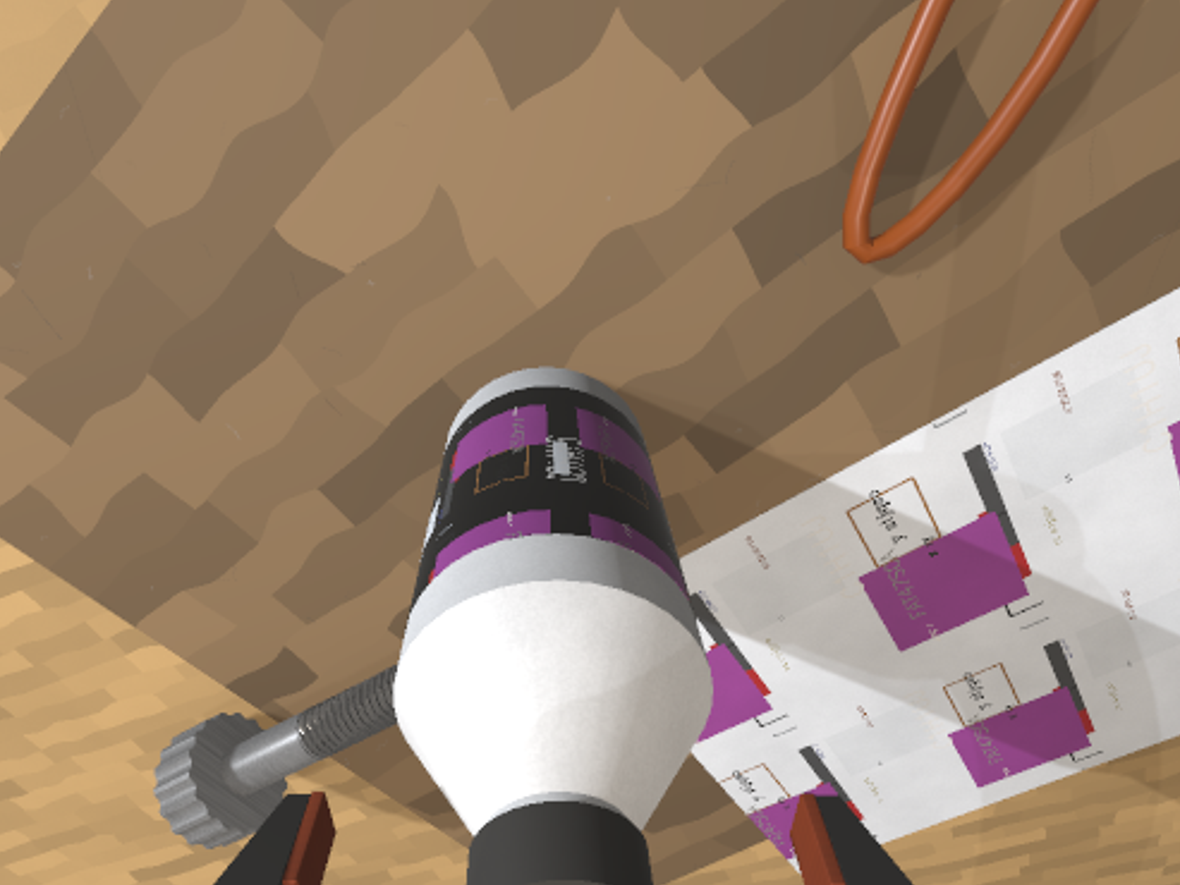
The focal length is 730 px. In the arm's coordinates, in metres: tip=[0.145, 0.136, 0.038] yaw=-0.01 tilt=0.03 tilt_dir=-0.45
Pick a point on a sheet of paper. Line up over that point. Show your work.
Sheet of paper: pixel (1030, 570)
Spot straight below the gripper: (555, 651)
Offset right in the image ~ 0.175 m
Offset up in the image ~ -0.049 m, ignoring height (the point only appears above the landing spot because of the viewpoint)
Image right, in the arm's axes = (cos(yaw), sin(yaw)) = (cos(-0.01), sin(-0.01)) = (1.000, -0.010)
Image up, in the arm's axes = (-sin(yaw), cos(yaw)) = (0.010, 1.000)
Move = offset right * image right + offset up * image up = 0.175 * (1.000, -0.010) + (-0.049) * (0.010, 1.000) = (0.175, -0.051) m
Goal = tip + move = (0.145, 0.136) + (0.175, -0.051) = (0.320, 0.085) m
Length of the move = sqrt(0.175**2 + (-0.051)**2) = 0.182 m
Lined up before the move (within 0.02 m)? 0.182 >= 0.02, so no
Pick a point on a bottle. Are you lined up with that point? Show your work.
Bottle: pixel (551, 673)
Spot straight below the gripper: (555, 651)
Offset right in the image ~ -0.001 m
Offset up in the image ~ 0.022 m, ignoring height (the point only appears below the landing spot because of the viewpoint)
Image right, in the arm's axes = (cos(yaw), sin(yaw)) = (cos(-0.01), sin(-0.01)) = (1.000, -0.010)
Image up, in the arm's axes = (-sin(yaw), cos(yaw)) = (0.010, 1.000)
Move = offset right * image right + offset up * image up = -0.001 * (1.000, -0.010) + 0.022 * (0.010, 1.000) = (-0.001, 0.022) m
Goal = tip + move = (0.145, 0.136) + (-0.001, 0.022) = (0.144, 0.158) m
Length of the move = sqrt((-0.001)**2 + 0.022**2) = 0.022 m
Lined up (within 0.02 m)? 0.022 >= 0.02, so no
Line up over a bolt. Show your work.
Bolt: pixel (233, 773)
Spot straight below the gripper: (555, 651)
Offset right in the image ~ -0.121 m
Offset up in the image ~ -0.112 m
Image right, in the arm's axes = (cos(yaw), sin(yaw)) = (cos(-0.01), sin(-0.01)) = (1.000, -0.010)
Image up, in the arm's axes = (-sin(yaw), cos(yaw)) = (0.010, 1.000)
Move = offset right * image right + offset up * image up = -0.121 * (1.000, -0.010) + (-0.112) * (0.010, 1.000) = (-0.122, -0.111) m
Goal = tip + move = (0.145, 0.136) + (-0.122, -0.111) = (0.023, 0.025) m
Length of the move = sqrt((-0.122)**2 + (-0.111)**2) = 0.165 m
Lined up before the move (within 0.02 m)? 0.165 >= 0.02, so no
